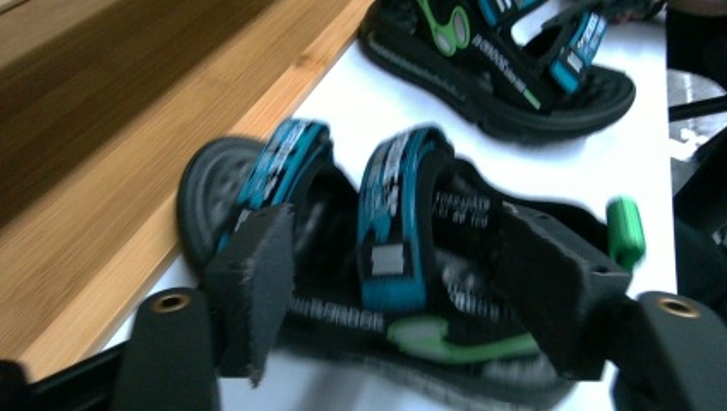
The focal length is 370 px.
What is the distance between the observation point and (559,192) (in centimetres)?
23.7

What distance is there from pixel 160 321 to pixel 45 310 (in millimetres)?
143

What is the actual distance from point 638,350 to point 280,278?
2.78 inches

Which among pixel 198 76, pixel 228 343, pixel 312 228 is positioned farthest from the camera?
pixel 198 76

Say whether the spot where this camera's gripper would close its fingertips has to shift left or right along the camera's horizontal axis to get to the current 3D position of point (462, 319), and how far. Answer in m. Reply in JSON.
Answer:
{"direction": "right", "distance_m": 0.022}

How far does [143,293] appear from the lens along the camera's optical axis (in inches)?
6.59

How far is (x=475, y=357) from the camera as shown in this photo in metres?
0.130

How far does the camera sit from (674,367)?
0.168 ft

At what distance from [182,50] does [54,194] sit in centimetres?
12.5

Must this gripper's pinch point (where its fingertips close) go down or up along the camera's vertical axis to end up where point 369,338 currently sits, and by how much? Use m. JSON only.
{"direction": "down", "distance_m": 0.039}

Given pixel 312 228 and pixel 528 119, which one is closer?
pixel 312 228

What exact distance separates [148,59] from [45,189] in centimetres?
10.7

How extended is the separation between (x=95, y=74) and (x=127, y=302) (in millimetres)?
158

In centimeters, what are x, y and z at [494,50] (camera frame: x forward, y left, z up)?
(22.2, -7.8, 9.3)

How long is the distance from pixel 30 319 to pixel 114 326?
0.109ft

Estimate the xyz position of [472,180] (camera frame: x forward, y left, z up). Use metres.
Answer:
(0.150, -0.044, 0.010)

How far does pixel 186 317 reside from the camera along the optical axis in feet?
0.200

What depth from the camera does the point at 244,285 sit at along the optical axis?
0.069 m

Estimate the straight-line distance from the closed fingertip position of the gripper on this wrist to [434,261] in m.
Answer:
0.017

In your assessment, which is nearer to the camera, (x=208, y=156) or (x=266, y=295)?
(x=266, y=295)

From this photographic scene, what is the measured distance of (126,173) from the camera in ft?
0.643

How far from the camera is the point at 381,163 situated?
0.127 m

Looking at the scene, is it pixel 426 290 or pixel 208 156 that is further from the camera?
pixel 208 156

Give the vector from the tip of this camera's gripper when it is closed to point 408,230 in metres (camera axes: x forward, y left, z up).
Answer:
(0.002, -0.004, 0.000)

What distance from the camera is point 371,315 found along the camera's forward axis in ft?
0.414

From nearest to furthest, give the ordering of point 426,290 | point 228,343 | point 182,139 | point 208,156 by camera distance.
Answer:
point 228,343 < point 426,290 < point 208,156 < point 182,139

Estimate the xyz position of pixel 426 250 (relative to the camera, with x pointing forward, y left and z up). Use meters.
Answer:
(0.116, -0.019, -0.014)
